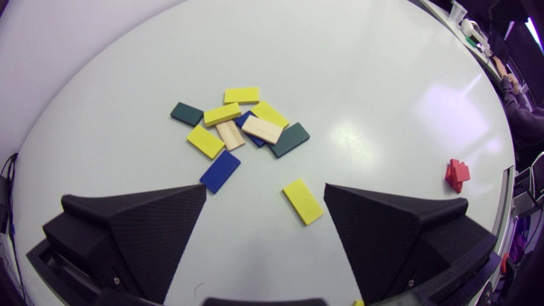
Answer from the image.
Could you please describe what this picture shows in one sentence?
A two-fingered black gripper is over a white table with yellow, blue, dark green and pale wood-coloured blocks on it, and a red object sits near the table's right edge.
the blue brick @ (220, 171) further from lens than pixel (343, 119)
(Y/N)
N
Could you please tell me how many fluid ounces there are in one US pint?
16 US fluid ounces
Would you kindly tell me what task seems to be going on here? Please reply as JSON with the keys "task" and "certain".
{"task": "picking up or arranging rectangular blocks on a table", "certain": false}
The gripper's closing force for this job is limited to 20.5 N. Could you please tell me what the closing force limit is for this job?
The closing force is limited to 20.5 N.
